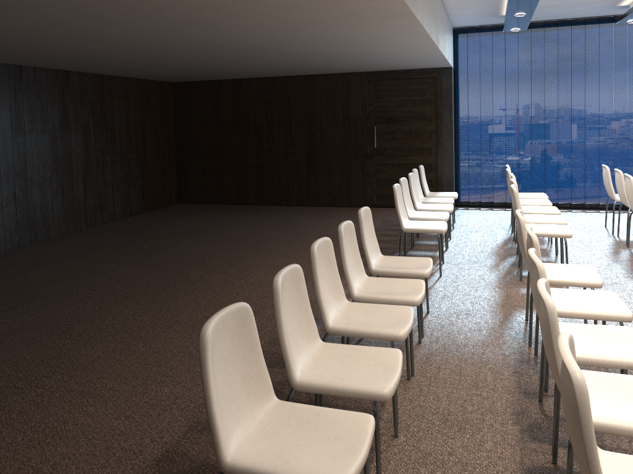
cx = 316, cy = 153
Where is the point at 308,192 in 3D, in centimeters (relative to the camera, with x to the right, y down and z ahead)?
(-16, 73, 1015)

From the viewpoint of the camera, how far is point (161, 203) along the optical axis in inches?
411

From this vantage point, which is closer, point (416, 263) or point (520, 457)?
point (520, 457)

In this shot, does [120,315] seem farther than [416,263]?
Yes

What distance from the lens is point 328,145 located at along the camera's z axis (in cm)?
997

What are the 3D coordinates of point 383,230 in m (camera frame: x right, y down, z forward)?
(0.96, 1.11, 7.78)

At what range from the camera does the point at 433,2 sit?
19.9 feet

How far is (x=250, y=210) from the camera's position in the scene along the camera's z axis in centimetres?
987

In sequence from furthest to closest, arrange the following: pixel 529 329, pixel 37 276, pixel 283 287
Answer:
1. pixel 37 276
2. pixel 529 329
3. pixel 283 287

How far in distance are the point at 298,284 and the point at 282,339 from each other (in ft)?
1.18

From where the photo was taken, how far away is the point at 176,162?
1097 cm

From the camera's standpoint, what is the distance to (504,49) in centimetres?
919

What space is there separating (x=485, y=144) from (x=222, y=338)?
811 cm

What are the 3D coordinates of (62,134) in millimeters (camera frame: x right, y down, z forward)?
(-3766, -286, 8040)

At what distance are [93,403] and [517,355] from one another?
266cm

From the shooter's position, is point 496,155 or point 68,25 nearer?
point 68,25

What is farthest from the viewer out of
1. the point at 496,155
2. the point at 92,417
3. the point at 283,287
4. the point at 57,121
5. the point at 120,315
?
the point at 496,155

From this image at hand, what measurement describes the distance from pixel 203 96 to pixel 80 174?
3.07 metres

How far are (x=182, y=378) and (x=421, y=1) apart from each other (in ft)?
12.3

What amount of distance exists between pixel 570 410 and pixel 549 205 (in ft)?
18.8

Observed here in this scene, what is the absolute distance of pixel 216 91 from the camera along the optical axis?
10590 mm

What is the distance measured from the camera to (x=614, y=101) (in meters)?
8.70

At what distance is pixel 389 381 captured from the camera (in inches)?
90.9
